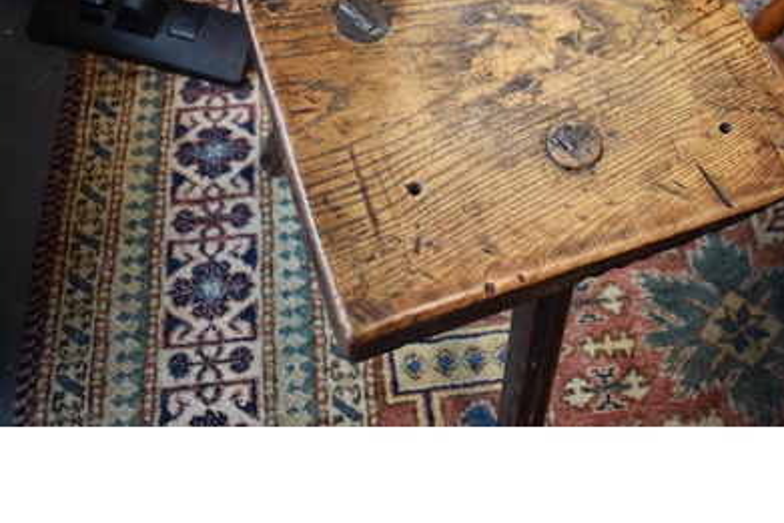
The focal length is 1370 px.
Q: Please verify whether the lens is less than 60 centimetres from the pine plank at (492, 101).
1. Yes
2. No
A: 2
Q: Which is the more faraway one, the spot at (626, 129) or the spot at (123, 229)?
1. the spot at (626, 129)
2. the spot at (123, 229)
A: 2
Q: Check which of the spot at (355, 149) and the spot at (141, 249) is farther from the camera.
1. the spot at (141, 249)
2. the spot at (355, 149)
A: 1
